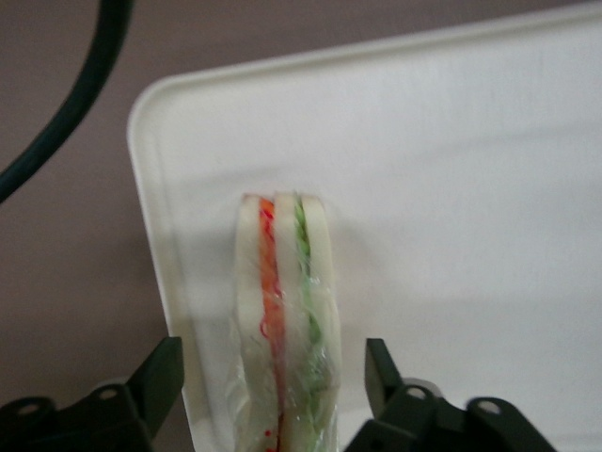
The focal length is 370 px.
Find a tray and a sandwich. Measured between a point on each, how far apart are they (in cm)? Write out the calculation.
Tray: pixel (451, 188), depth ≈ 20.9 cm
Sandwich: pixel (281, 283), depth ≈ 17.1 cm
Offset across the image ≈ 10.7 cm
Depth offset = 20.9 - 17.1 = 3.8 cm
Total distance = sqrt(offset across the image^2 + depth offset^2) = sqrt(10.7^2 + 3.8^2) = 11.4 cm
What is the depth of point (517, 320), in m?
0.220
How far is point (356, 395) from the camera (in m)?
0.239
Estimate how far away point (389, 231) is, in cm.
21.7
